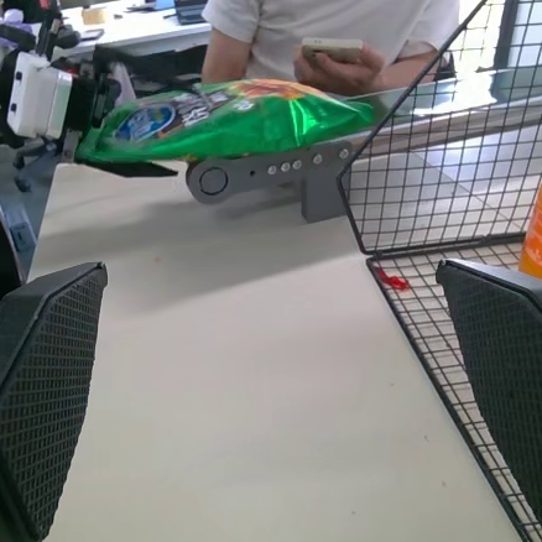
The length of the bag is about 9 in.
The depth at the bag is 14 in.
